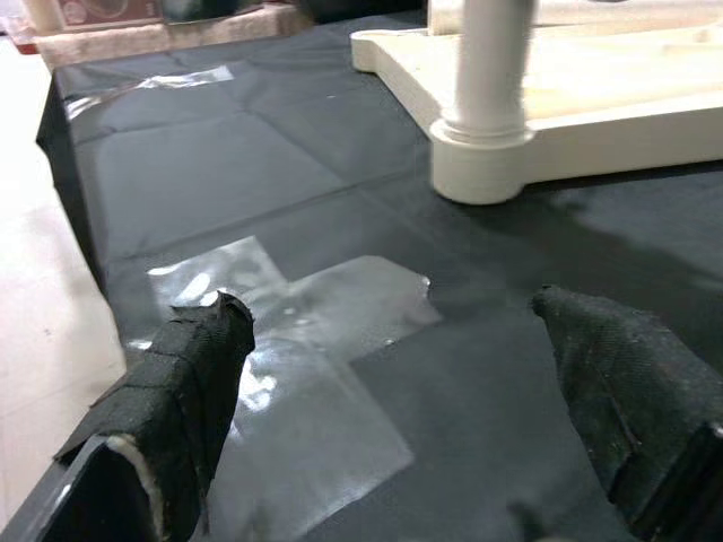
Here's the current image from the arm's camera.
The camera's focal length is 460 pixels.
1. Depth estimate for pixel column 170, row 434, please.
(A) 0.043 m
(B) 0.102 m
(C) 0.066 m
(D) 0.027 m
C
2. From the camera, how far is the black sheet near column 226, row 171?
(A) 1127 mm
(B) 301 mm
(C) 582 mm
B
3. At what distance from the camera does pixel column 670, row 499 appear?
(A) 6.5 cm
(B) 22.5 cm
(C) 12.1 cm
A
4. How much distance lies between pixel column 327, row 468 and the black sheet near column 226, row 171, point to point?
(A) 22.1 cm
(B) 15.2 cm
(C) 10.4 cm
A
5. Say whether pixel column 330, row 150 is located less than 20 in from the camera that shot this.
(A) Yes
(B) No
A
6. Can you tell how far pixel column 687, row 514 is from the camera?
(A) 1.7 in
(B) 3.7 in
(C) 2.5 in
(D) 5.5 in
C
